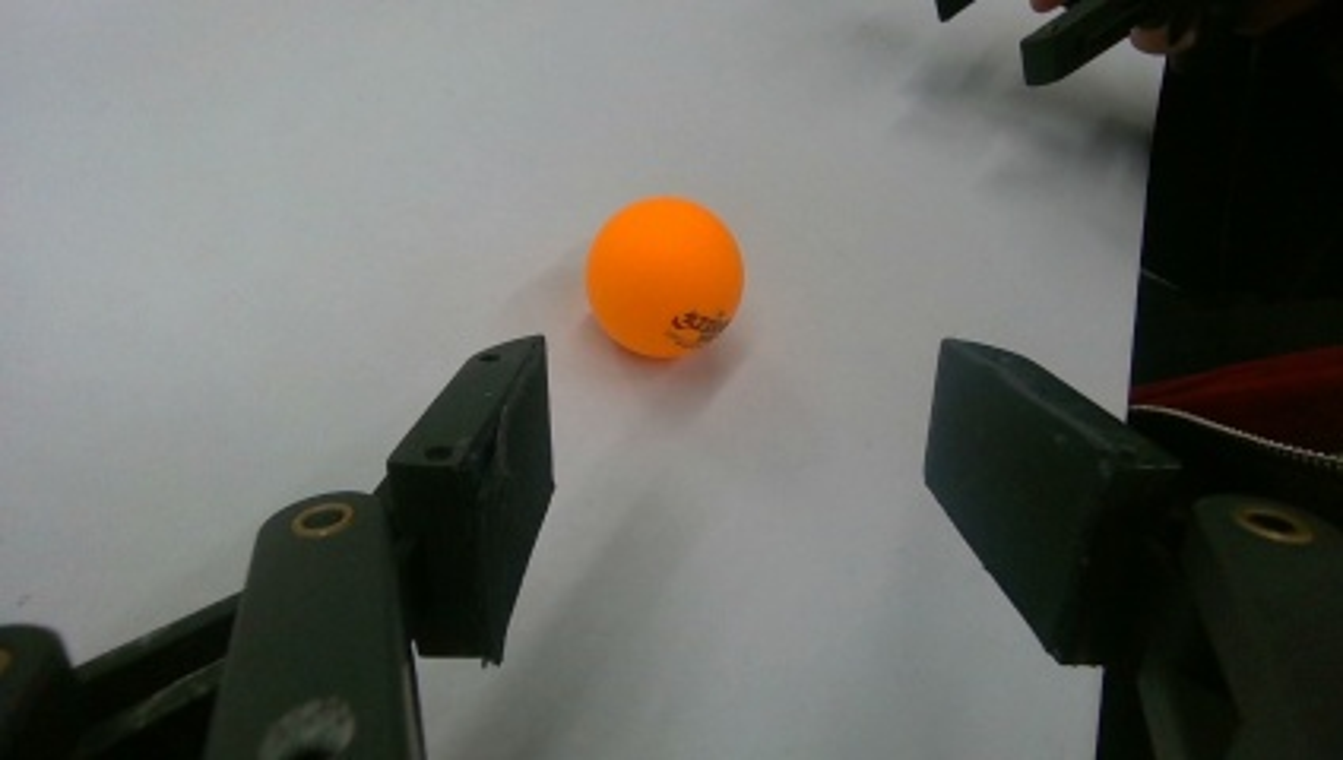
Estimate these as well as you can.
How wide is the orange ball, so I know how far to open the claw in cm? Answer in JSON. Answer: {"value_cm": 3.8}
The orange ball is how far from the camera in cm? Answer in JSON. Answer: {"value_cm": 16.2}
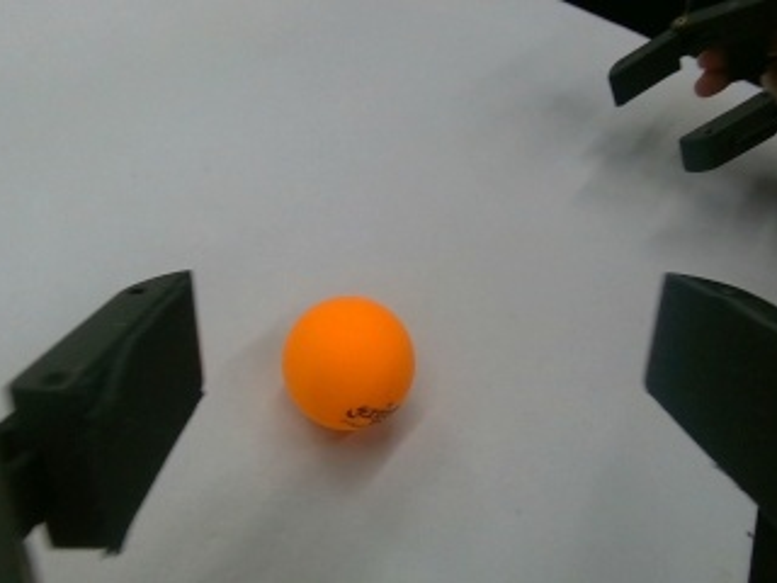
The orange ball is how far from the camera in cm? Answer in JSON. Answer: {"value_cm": 14.6}
